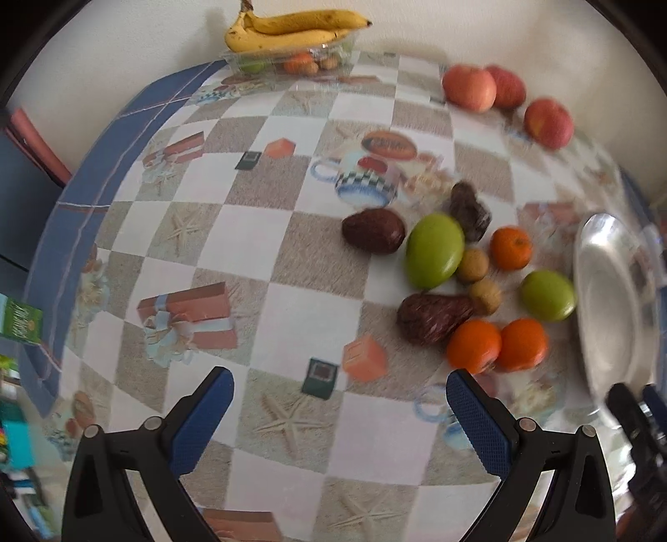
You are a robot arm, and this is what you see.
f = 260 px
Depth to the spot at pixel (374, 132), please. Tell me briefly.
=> The depth of the spot at pixel (374, 132) is 22.2cm.
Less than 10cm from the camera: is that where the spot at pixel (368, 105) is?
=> no
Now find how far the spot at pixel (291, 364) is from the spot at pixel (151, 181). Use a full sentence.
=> The spot at pixel (291, 364) lies at a distance from the spot at pixel (151, 181) of about 26.0cm.
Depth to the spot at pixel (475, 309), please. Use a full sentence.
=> The spot at pixel (475, 309) has a depth from the camera of 16.2cm.
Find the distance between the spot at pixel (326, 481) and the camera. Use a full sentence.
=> Measured from the camera, the spot at pixel (326, 481) is 14.1cm away.
